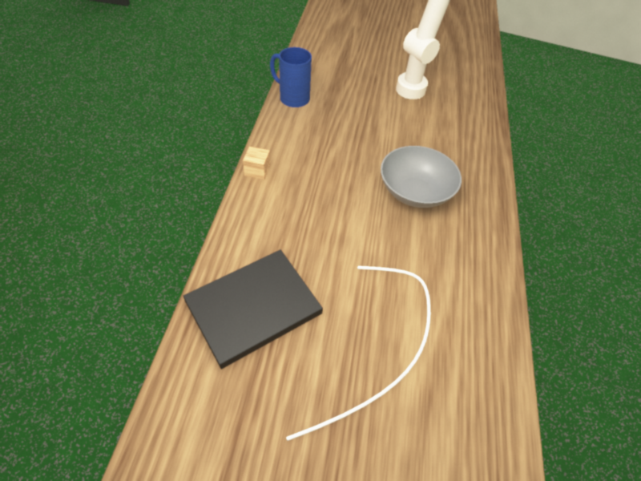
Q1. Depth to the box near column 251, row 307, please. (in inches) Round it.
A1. approximately 29 inches

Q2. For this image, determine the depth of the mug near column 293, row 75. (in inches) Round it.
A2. approximately 40 inches

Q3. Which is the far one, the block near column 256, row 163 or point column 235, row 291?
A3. the block near column 256, row 163

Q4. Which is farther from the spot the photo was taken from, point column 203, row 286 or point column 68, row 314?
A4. point column 68, row 314

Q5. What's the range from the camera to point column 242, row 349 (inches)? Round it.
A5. approximately 28 inches

